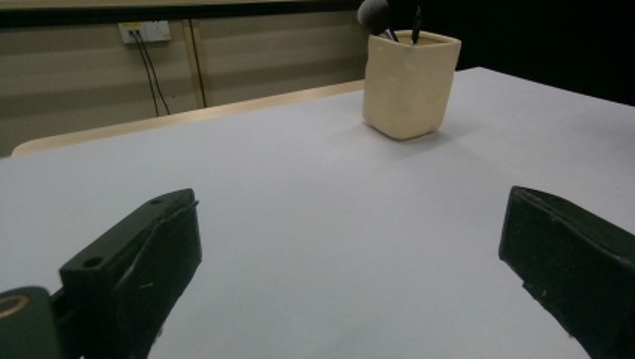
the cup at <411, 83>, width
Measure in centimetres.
9.9 centimetres

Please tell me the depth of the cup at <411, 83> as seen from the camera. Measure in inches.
13.5 inches

